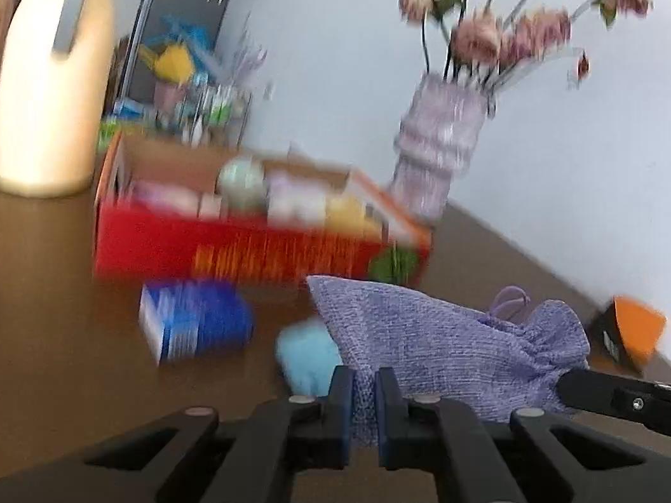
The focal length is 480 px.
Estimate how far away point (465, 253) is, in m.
0.730
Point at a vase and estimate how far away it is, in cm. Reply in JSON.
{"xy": [437, 138], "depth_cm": 73.9}
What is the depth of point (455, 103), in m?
0.714
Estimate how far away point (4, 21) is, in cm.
37.7
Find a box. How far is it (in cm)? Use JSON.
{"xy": [137, 241], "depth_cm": 35.6}
